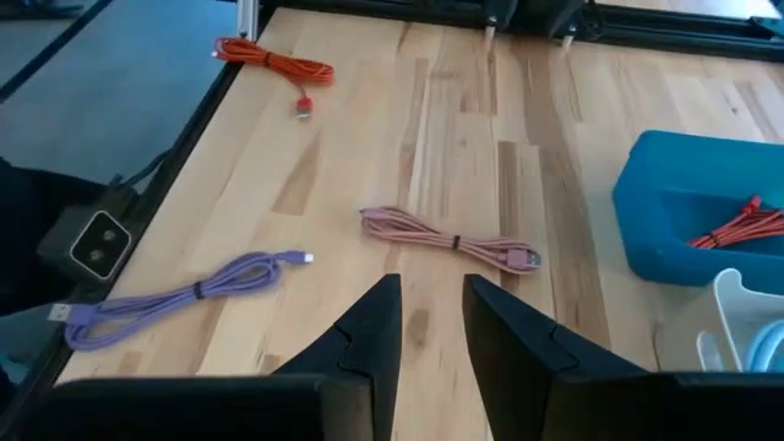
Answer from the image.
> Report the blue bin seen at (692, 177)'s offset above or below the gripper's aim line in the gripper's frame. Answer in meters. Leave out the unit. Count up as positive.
-0.038
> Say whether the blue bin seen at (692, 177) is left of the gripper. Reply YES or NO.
NO
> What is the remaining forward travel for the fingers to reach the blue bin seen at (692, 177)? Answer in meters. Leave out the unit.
0.276
